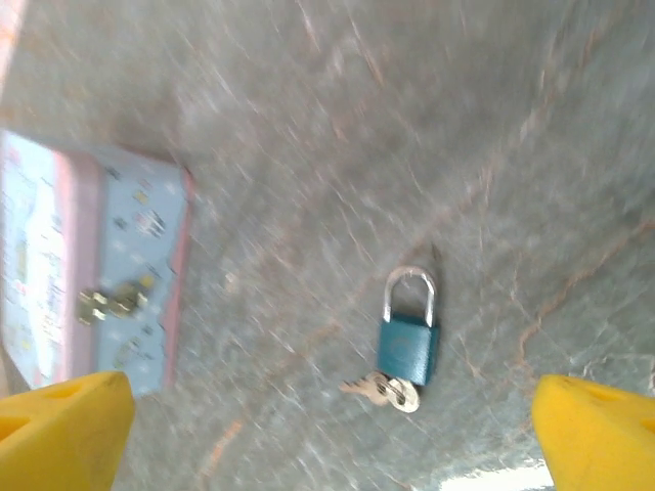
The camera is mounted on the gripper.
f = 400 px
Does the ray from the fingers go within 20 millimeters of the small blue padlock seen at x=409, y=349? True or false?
false
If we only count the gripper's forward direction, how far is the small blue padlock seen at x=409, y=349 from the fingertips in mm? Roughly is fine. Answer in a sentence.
I'd say 60 millimeters.
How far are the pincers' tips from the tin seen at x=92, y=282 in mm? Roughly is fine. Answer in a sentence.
I'd put it at 198 millimeters.
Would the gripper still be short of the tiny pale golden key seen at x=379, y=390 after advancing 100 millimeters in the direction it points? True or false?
false
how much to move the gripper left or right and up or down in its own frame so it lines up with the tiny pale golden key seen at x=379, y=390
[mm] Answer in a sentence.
It's 22 millimeters to the right and 70 millimeters down.
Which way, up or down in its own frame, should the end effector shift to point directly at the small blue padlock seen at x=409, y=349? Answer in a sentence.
For pointing at the small blue padlock seen at x=409, y=349, the required vertical shift in gripper coordinates is down.
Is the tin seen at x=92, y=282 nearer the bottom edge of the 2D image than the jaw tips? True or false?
False.
